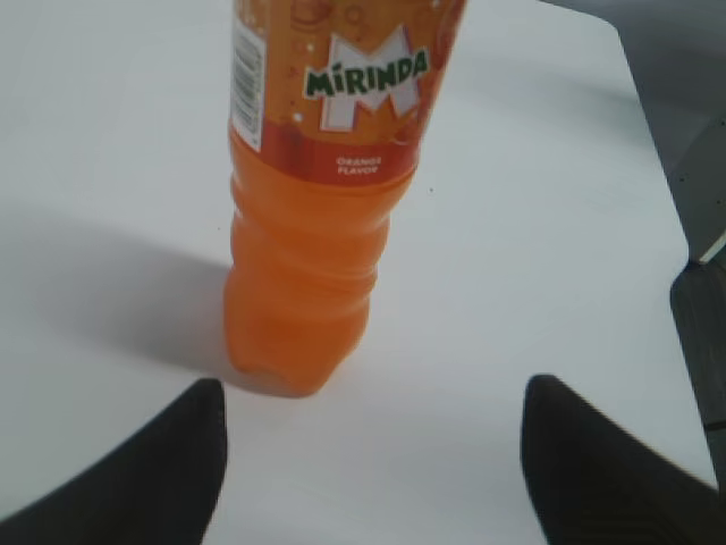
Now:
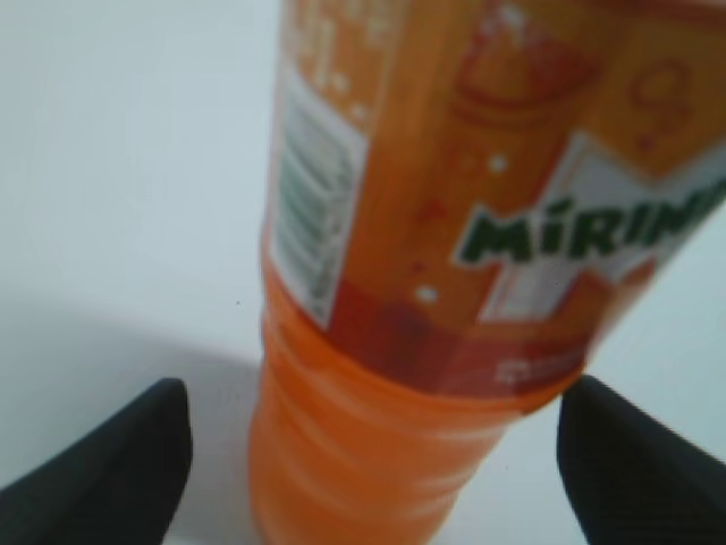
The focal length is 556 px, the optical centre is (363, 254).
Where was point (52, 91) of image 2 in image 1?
[78, 78]
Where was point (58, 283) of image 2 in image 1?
[86, 208]
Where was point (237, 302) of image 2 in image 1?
[218, 228]
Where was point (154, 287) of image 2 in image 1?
[157, 215]
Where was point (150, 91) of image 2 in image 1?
[154, 80]
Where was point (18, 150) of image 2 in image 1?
[53, 118]
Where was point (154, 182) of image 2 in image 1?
[157, 145]
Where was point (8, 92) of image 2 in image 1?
[44, 77]
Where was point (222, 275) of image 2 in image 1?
[208, 210]
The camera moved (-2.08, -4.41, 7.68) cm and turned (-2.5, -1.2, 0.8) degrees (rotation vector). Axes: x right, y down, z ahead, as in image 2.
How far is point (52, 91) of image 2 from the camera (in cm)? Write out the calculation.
In image 1: (78, 78)
Lens distortion: small
Corrected for the turn = (78, 78) rotated by (2.5, 1.2, -0.8) degrees = (86, 57)
Shift in x = 86 − 52 = 34 px
Pixels from centre = 86 − 363 = -277 px
Depth = (focal length × move right − pixels from centre × move ahead) / shift = (556 × (-2.08) − (-277) × 7.68) / 34 = (-1156.48 − (-2127.36)) / 34 = 970.88 / 34 = 28.6 cm
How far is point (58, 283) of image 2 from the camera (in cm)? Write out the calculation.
In image 1: (86, 208)
Lens distortion: small
Corrected for the turn = (86, 208) rotated by (2.5, 1.2, -0.8) degrees = (98, 188)
Shift in y = 188 − 283 = -95 px
Pixels from centre = 188 − 254 = -66 px
Depth = (focal length × move down − pixels from centre × move ahead) / shift = (556 × (-4.41) − (-66) × 7.68) / (-95) = (-2451.96 − (-506.88)) / (-95) = -1945.08 / (-95) = 20.5 cm
